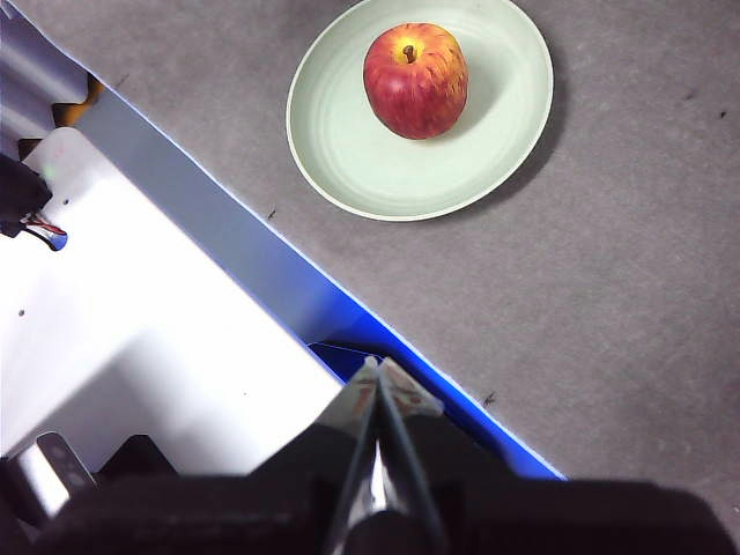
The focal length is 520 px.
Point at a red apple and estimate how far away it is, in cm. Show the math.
Location: (414, 75)
Endpoints: (364, 80), (467, 80)
Size in the image = 467 - 364 = 103 px
Physical size: about 7.0 cm
Depth = focal length * physical size / size in the image = 520 * 7.0 / 103 = 35.3 cm
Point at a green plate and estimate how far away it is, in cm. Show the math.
Location: (384, 176)
Endpoints: (287, 110), (548, 110)
Size in the image = 548 - 287 = 261 px
Physical size: about 20.0 cm
Depth = focal length * physical size / size in the image = 520 * 20.0 / 261 = 39.8 cm
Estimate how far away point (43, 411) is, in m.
0.420
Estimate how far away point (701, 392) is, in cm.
31.3
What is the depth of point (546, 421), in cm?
33.0
